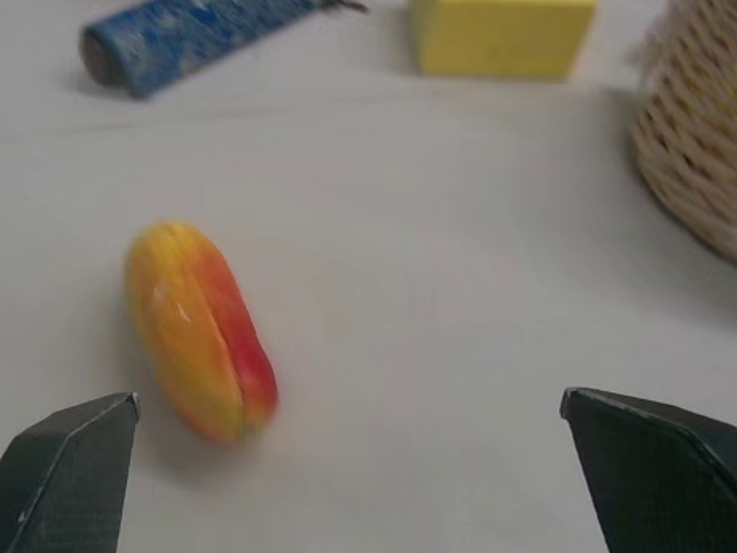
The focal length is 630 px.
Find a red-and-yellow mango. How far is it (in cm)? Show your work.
Position in the image: (200, 328)
Endpoints: (149, 352), (248, 310)
Size in pixels = sqrt((248 - 149)**2 + (352 - 310)**2) = 108 px
Actual size ~ 4.3 cm
Distance = focal length * actual size / size in pixels = 630 * 4.3 / 108 = 25.1 cm
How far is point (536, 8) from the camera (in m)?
0.37
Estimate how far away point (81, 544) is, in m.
0.07
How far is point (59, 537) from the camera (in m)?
0.07
